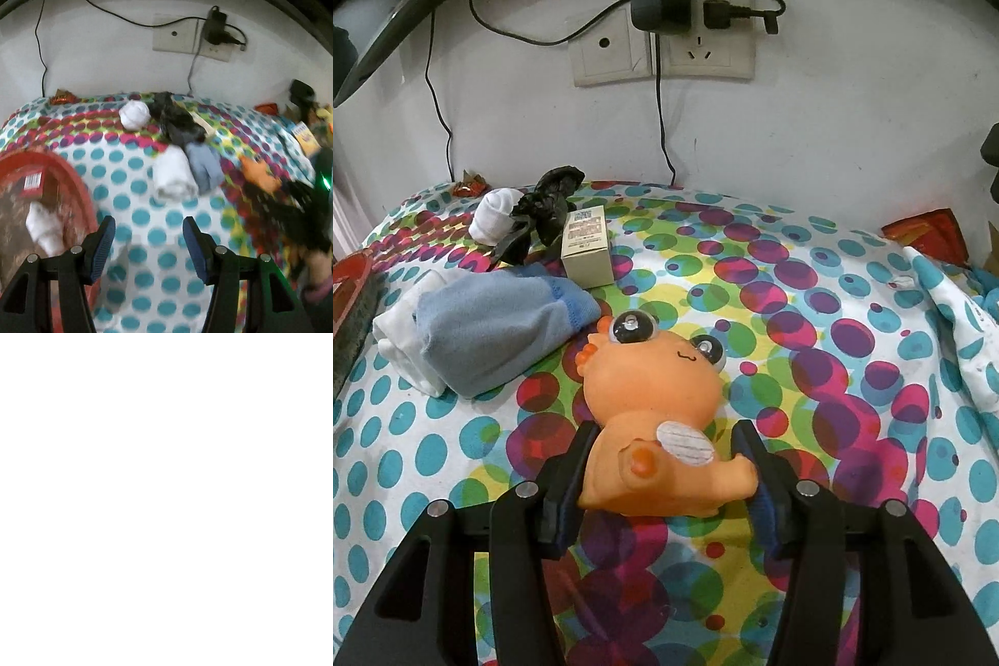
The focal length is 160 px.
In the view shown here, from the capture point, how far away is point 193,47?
0.821 ft

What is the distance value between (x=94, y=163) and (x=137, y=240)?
13.8cm

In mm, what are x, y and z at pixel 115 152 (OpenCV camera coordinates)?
(-83, -23, 248)

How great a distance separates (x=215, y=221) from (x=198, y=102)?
27.0 cm

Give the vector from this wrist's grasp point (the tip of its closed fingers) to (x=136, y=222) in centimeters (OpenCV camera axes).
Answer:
(-2.3, 3.0, 6.7)

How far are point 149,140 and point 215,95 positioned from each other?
22.9cm

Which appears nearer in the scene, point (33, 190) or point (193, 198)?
point (33, 190)

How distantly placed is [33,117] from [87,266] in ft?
1.20

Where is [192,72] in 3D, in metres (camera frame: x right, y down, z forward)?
(0.063, -0.213, 0.309)

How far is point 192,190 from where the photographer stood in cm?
19.4

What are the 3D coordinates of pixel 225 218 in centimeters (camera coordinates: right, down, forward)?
(8.9, 7.5, 21.0)

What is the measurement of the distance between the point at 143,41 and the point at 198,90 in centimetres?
17.6

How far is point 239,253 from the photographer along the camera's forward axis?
0.597 feet

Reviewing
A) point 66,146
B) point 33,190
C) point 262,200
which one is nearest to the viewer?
point 33,190

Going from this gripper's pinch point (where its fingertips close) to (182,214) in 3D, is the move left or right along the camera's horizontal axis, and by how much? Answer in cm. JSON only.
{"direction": "right", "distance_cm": 3.8}

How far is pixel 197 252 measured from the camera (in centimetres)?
7.9

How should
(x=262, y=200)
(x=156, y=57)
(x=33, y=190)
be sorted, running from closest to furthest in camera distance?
1. (x=33, y=190)
2. (x=262, y=200)
3. (x=156, y=57)

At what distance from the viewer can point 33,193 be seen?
0.485 feet

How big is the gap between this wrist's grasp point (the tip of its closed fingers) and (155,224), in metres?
0.08

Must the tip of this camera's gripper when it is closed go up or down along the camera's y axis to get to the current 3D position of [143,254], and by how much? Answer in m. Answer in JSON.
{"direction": "down", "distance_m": 0.066}

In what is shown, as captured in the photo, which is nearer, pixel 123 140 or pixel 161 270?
pixel 161 270

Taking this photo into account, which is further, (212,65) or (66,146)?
(212,65)

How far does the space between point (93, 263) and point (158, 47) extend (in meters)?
0.35

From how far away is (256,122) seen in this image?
350 millimetres

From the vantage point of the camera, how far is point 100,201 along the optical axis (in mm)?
202

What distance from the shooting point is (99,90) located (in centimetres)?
32.7

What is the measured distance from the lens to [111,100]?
1.061 feet
